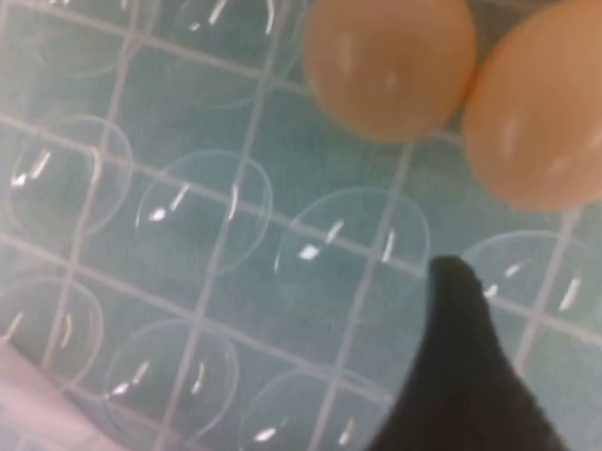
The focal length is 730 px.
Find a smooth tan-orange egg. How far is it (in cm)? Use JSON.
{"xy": [389, 54], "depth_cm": 16.7}
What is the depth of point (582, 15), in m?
0.160
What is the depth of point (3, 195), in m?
0.248
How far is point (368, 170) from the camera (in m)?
0.211
